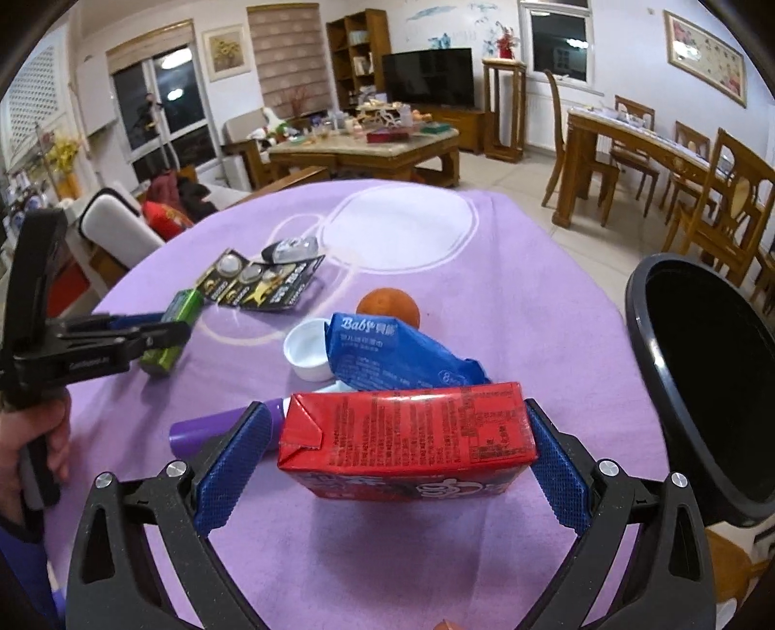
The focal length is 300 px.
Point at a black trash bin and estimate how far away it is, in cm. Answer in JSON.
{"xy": [638, 340], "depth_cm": 14.9}
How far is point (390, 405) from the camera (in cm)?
10.2
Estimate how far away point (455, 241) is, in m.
0.248
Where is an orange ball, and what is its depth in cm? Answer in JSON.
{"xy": [388, 304], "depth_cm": 16.0}
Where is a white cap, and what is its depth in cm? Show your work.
Position in the image: (306, 352)
Edge pixels: (305, 320), (310, 382)
Size in pixels = √((310 - 305)² + (382 - 320)²) = 62 px
Actual size ≈ 3.6 cm
Distance = focal length × actual size / size in pixels = 300 × 3.6 / 62 = 17.4 cm
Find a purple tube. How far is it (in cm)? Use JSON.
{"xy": [209, 427], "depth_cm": 12.3}
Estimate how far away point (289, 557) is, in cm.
9.7
